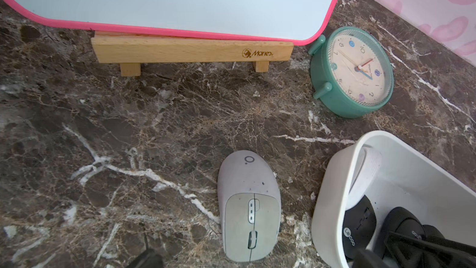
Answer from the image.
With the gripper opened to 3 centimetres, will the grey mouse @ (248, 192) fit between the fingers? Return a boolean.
False
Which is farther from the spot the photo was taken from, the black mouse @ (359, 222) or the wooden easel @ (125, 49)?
The black mouse.
